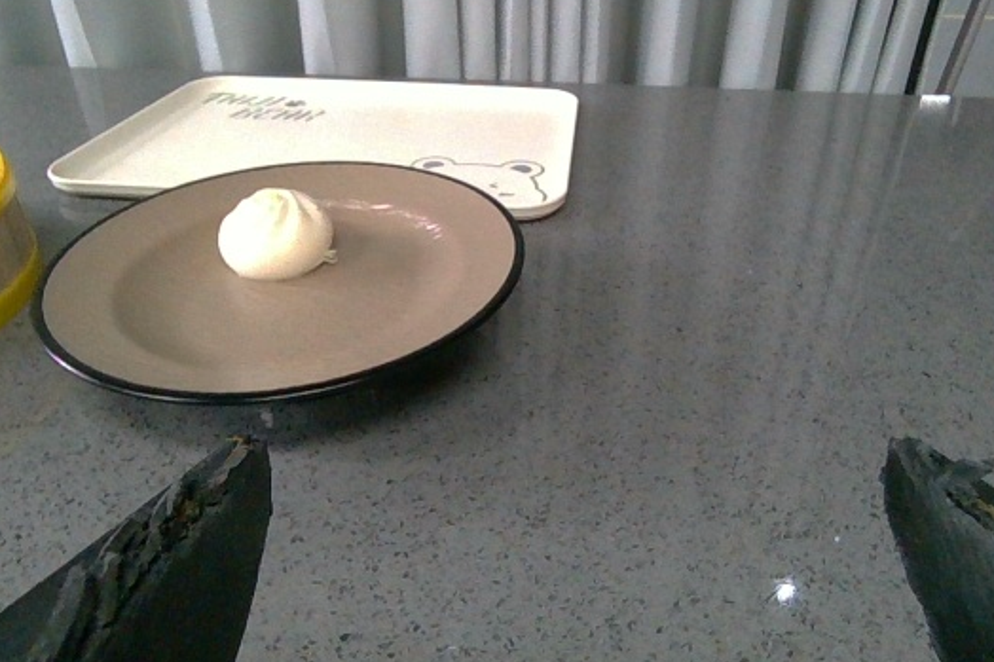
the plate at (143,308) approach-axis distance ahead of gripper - 22.7 centimeters
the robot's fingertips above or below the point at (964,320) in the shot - Below
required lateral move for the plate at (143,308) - Left
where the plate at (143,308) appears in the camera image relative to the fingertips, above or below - Above
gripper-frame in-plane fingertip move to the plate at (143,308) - 17.7 centimeters left and 11.7 centimeters down
